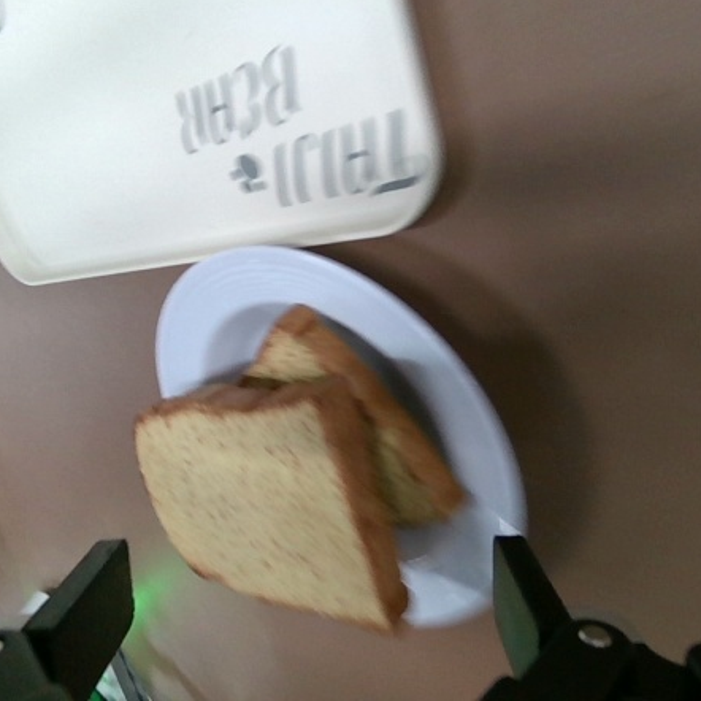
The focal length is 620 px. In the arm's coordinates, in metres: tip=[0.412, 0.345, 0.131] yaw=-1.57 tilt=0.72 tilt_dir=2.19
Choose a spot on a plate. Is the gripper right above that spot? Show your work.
Plate: pixel (224, 306)
Spot straight below the gripper: (507, 338)
Gap right in the image ~ -0.135 m
Gap up in the image ~ -0.011 m, after correcting for the viewing angle (in raw pixels, the point is above the landing spot)
Image right, in the arm's axes = (cos(yaw), sin(yaw)) = (cos(-1.57), sin(-1.57)) = (0.001, -1.000)
Image up, in the arm's axes = (-sin(yaw), cos(yaw)) = (1.000, 0.001)
Move = gap right * image right + gap up * image up = -0.135 * (0.001, -1.000) + (-0.011) * (1.000, 0.001) = (-0.011, 0.135) m
New position = tip + move = (0.412, 0.345) + (-0.011, 0.135) = (0.401, 0.480) m
Length of the move = sqrt((-0.011)**2 + 0.135**2) = 0.135 m
Lined up (within 0.02 m)? 0.135 >= 0.02, so no
